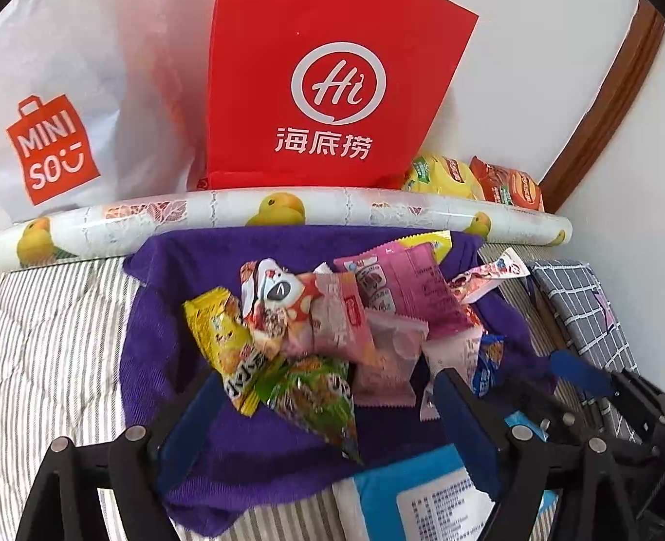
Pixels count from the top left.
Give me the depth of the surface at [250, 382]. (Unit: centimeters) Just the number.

18.4

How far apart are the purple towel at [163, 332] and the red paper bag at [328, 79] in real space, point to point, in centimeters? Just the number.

23.7

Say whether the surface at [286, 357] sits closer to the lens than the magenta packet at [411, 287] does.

Yep.

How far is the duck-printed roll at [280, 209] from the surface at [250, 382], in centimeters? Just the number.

14.5

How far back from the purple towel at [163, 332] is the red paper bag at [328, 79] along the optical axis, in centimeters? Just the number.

4.6

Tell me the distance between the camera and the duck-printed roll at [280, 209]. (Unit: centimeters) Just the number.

25.4

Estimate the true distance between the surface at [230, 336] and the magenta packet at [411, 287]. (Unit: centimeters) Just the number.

13.6

